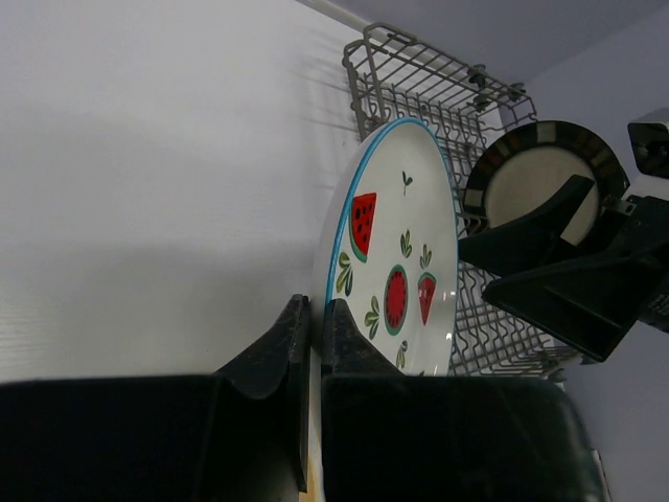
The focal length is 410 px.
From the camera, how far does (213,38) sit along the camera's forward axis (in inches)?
16.72

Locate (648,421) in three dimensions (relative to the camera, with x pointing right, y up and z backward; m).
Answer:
(0.532, -0.282, -0.692)

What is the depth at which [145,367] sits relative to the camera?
311 mm

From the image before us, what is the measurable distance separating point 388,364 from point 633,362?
2.695 ft

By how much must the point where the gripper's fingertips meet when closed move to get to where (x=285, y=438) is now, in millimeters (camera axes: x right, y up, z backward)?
(-1, -9, 92)

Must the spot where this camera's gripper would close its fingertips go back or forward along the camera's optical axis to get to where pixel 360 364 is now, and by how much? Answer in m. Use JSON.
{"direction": "back", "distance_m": 0.066}

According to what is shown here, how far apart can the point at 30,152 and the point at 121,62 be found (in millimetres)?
117

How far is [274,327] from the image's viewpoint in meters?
0.11

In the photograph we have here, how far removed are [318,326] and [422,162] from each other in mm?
159

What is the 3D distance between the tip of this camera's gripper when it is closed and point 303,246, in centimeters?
28.4

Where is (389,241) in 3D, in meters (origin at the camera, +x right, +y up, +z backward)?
(0.028, 0.009, -0.225)

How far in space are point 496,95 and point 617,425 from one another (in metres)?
0.63

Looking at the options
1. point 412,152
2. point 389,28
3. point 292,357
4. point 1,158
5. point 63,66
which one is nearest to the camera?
point 292,357

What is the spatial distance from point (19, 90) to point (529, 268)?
0.42 metres

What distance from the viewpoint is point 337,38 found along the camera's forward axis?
1.826 feet

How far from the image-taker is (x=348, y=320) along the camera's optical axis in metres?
0.11

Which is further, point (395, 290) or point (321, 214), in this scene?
point (321, 214)

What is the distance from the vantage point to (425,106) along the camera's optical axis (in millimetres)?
651

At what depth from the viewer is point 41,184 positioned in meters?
0.29

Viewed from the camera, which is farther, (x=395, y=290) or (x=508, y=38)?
(x=508, y=38)

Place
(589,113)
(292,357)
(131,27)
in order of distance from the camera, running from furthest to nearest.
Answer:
(589,113)
(131,27)
(292,357)

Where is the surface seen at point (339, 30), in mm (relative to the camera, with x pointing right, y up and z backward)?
(2, 314, -565)

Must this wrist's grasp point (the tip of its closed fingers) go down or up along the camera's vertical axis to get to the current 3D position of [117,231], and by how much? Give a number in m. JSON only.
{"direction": "up", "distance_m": 0.036}

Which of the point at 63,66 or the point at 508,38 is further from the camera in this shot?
the point at 508,38

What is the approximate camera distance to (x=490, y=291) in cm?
24.9

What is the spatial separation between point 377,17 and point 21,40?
1.599ft

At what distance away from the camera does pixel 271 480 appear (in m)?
0.06
